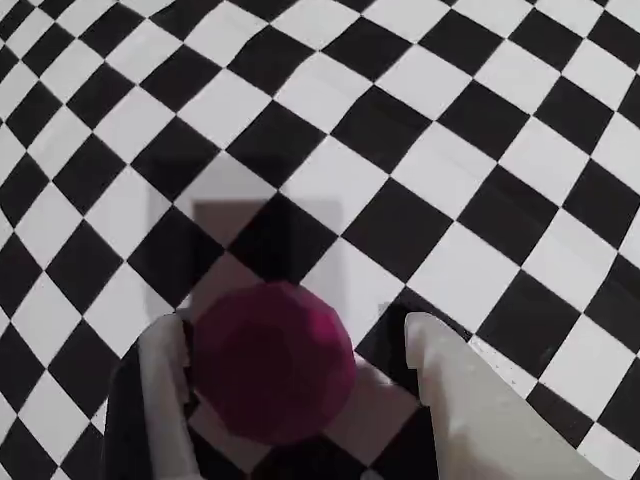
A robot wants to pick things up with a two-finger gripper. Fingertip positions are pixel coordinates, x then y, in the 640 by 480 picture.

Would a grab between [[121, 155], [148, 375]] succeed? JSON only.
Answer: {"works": false, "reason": "misses"}

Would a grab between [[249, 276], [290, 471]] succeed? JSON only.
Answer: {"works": true}

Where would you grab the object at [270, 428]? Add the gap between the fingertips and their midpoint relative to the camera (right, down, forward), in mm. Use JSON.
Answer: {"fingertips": [[237, 475], [338, 257]], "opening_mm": 57, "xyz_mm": [-16, 30, 119]}

